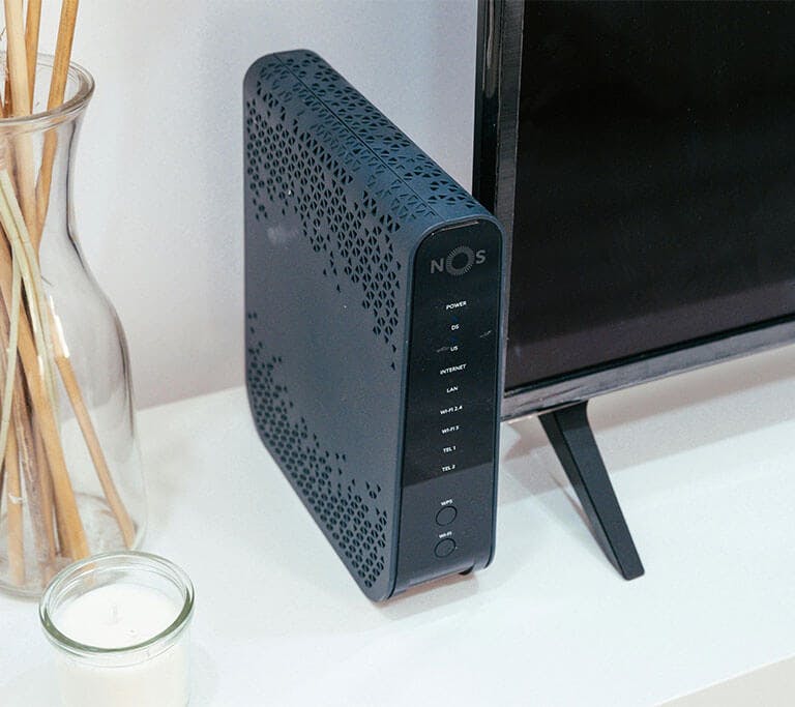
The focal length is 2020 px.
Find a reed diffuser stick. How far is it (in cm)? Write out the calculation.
Location: (91, 438)
Edges: (54, 316), (130, 546)
Apparent size = sqrt((130 - 54)^2 + (546 - 316)^2) = 242 px
Actual size ≈ 11.3 cm
Distance = focal length * actual size / apparent size = 2020 * 11.3 / 242 = 94.3 cm
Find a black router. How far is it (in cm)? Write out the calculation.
Location: (372, 328)
Edges: (305, 51), (425, 577)
Apparent size = sqrt((425 - 305)^2 + (577 - 51)^2) = 540 px
Actual size ≈ 24.3 cm
Distance = focal length * actual size / apparent size = 2020 * 24.3 / 540 = 90.9 cm
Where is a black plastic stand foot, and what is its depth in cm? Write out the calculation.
Location: (592, 485)
Edges: (561, 409), (631, 579)
Apparent size = sqrt((631 - 561)^2 + (579 - 409)^2) = 184 px
Actual size ≈ 9.0 cm
Distance = focal length * actual size / apparent size = 2020 * 9.0 / 184 = 98.8 cm
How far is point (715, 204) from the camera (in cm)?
97.1
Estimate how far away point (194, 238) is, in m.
1.072
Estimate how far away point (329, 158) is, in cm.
89.6
